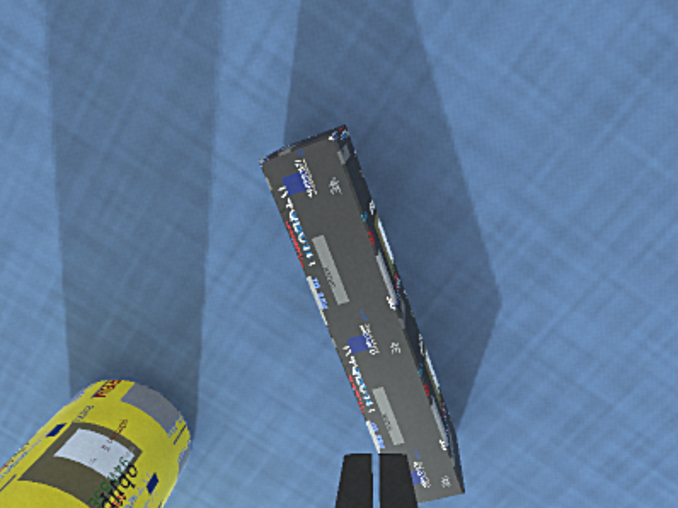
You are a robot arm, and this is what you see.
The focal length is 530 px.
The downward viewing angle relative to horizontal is 71°.
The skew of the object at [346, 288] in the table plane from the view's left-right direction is 69°.
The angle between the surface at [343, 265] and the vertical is 90°.
